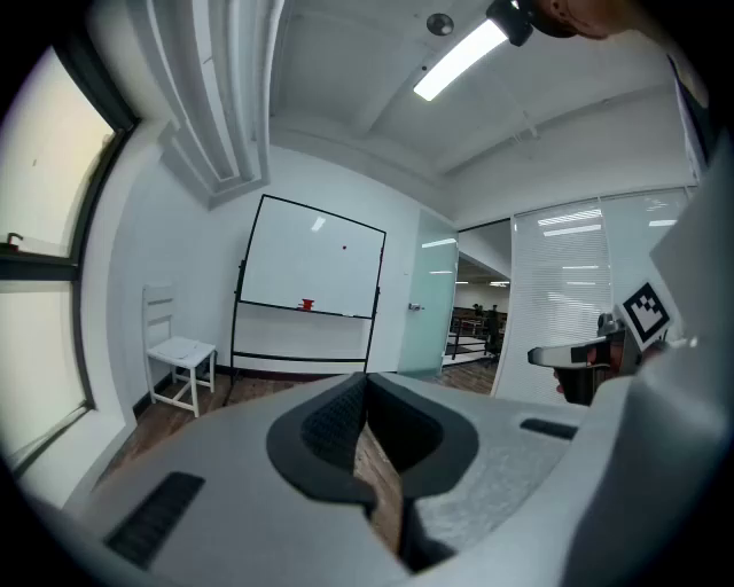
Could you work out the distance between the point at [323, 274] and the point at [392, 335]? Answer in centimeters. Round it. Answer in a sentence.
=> distance from the point at [323, 274] to the point at [392, 335] is roughly 121 cm
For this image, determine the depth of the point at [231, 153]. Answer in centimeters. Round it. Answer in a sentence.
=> Looking through the camera, the point at [231, 153] is about 106 cm away.
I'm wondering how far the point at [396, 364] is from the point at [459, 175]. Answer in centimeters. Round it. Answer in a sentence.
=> Between the point at [459, 175] and the point at [396, 364], the distance is 349 cm.
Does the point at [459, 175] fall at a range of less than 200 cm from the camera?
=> No.
